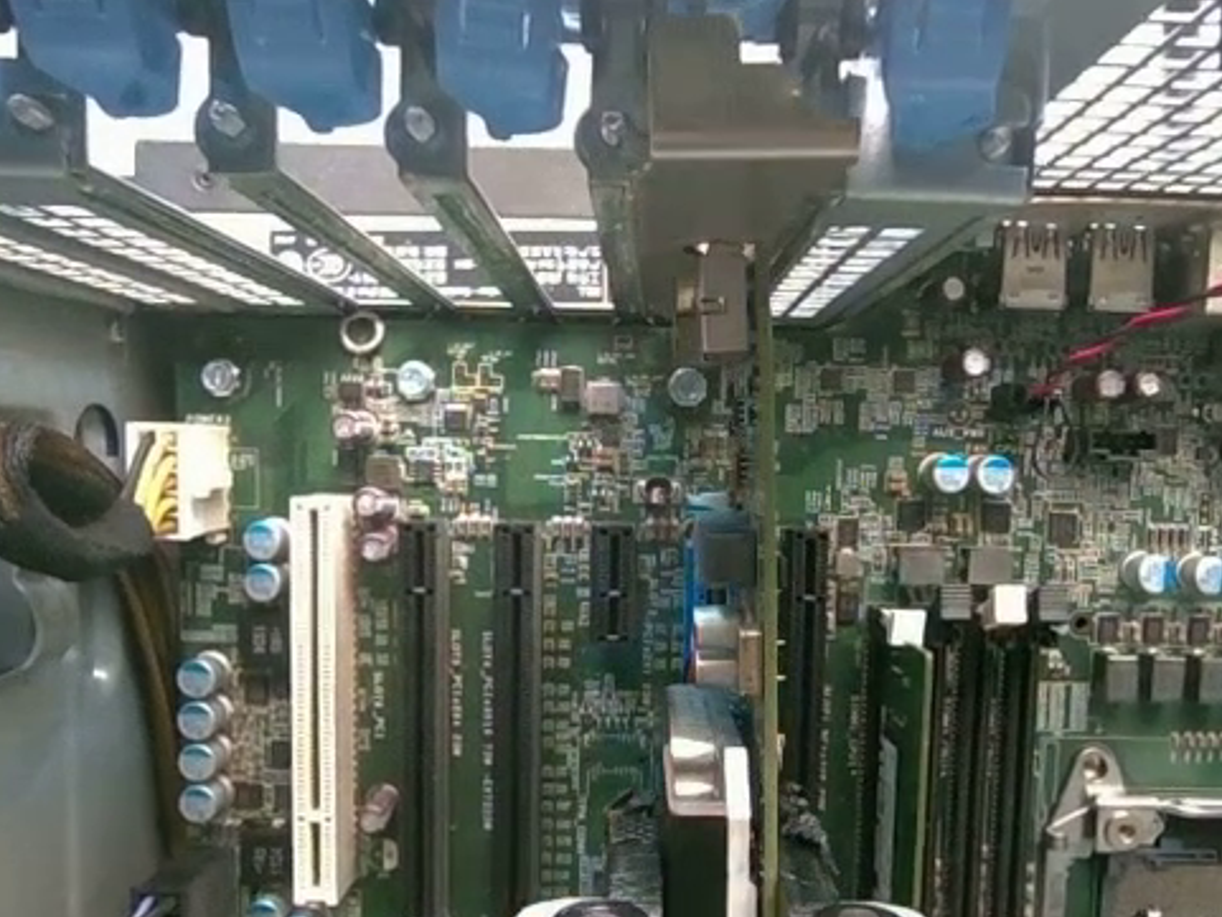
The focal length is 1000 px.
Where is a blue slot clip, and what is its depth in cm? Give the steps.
Pixel: (308, 26)
Edges: (234, 49), (370, 18)
Size in pixels = sqrt((370 - 234)^2 + (49 - 18)^2) = 139 px
Actual size: about 1.3 cm
Distance = focal length * actual size / size in pixels = 1000 * 1.3 / 139 = 9.4 cm
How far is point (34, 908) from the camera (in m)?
0.18
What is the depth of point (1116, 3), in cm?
10.4
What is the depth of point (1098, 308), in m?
0.20
